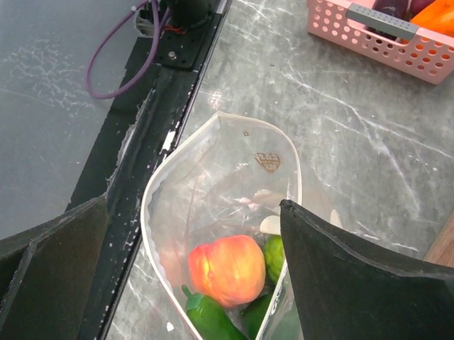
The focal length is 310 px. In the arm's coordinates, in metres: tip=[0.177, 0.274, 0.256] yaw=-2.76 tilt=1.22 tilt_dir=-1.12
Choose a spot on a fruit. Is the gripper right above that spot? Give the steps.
Fruit: pixel (228, 269)
Where the gripper would land: (230, 244)
Gap right in the image ≈ -0.002 m
Gap up in the image ≈ -0.024 m
Image right, in the arm's axes = (cos(yaw), sin(yaw)) = (cos(-2.76), sin(-2.76)) = (-0.928, -0.372)
Image up, in the arm's axes = (-sin(yaw), cos(yaw)) = (0.372, -0.928)
Move = gap right × image right + gap up × image up = -0.002 × (-0.928, -0.372) + (-0.024) × (0.372, -0.928) = (-0.007, 0.023) m
Target = tip + move = (0.177, 0.274) + (-0.007, 0.023) = (0.170, 0.297) m
Distance to move = √((-0.007)² + 0.023²) = 0.024 m
Lined up (within 0.02 m)? 0.024 ≥ 0.02, so no
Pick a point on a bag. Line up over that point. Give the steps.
Bag: pixel (223, 177)
Where the gripper would land: (230, 244)
Gap right in the image ≈ -0.016 m
Gap up in the image ≈ 0.097 m
Image right, in the arm's axes = (cos(yaw), sin(yaw)) = (cos(-2.76), sin(-2.76)) = (-0.928, -0.372)
Image up, in the arm's axes = (-sin(yaw), cos(yaw)) = (0.372, -0.928)
Move = gap right × image right + gap up × image up = -0.016 × (-0.928, -0.372) + 0.097 × (0.372, -0.928) = (0.051, -0.084) m
Target = tip + move = (0.177, 0.274) + (0.051, -0.084) = (0.228, 0.190) m
Distance to move = √(0.051² + (-0.084)²) = 0.098 m
Lined up already (within 0.02 m)? 0.098 ≥ 0.02, so no
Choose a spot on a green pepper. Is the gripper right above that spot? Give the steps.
Green pepper: pixel (208, 319)
Where the gripper would land: (230, 244)
Gap right in the image ≈ -0.020 m
Gap up in the image ≈ -0.068 m
Image right, in the arm's axes = (cos(yaw), sin(yaw)) = (cos(-2.76), sin(-2.76)) = (-0.928, -0.372)
Image up, in the arm's axes = (-sin(yaw), cos(yaw)) = (0.372, -0.928)
Move = gap right × image right + gap up × image up = -0.020 × (-0.928, -0.372) + (-0.068) × (0.372, -0.928) = (-0.007, 0.071) m
Target = tip + move = (0.177, 0.274) + (-0.007, 0.071) = (0.170, 0.345) m
Distance to move = √((-0.007)² + 0.071²) = 0.071 m
Lined up (within 0.02 m)? 0.071 ≥ 0.02, so no
